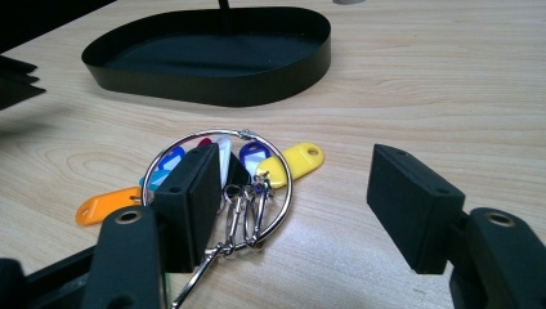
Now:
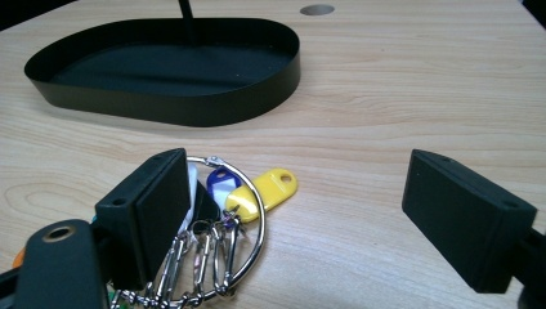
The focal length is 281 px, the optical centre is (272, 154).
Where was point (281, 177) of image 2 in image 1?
[308, 150]
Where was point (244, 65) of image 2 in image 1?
[276, 51]
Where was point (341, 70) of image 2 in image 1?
[372, 55]
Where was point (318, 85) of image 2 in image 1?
[348, 70]
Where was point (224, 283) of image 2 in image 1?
[253, 237]
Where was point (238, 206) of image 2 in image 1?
[268, 172]
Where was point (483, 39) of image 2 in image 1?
[528, 21]
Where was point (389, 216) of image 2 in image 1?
hidden
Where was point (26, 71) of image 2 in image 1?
[83, 58]
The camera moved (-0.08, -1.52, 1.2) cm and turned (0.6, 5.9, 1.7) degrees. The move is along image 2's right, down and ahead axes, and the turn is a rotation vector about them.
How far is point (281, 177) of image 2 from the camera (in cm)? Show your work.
Same point in image 1: (308, 150)
Lens distortion: small
Without the rotation = (308, 150) rotated by (-0.6, -5.9, -1.7) degrees = (279, 152)
Parallax in y = 152 − 177 = -25 px
Pixels from centre = 152 − 154 = -2 px
Depth = (focal length × move down − pixels from centre × move ahead) ÷ parallax = (281 × (-1.52) − (-2) × 1.2) ÷ (-25) = (-427.12 − (-2.4)) ÷ (-25) = -424.72 ÷ (-25) = 17.0 cm
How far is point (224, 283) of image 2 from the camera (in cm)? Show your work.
Same point in image 1: (253, 237)
Lens distortion: small
Without the rotation = (253, 237) rotated by (-0.6, -5.9, -1.7) degrees = (226, 242)
Parallax in y = 242 − 283 = -41 px
Pixels from centre = 242 − 154 = 88 px
Depth = (focal length × move down − pixels from centre × move ahead) ÷ parallax = (281 × (-1.52) − 88 × 1.2) ÷ (-41) = (-427.12 − 105.6) ÷ (-41) = -532.72 ÷ (-41) = 13.0 cm
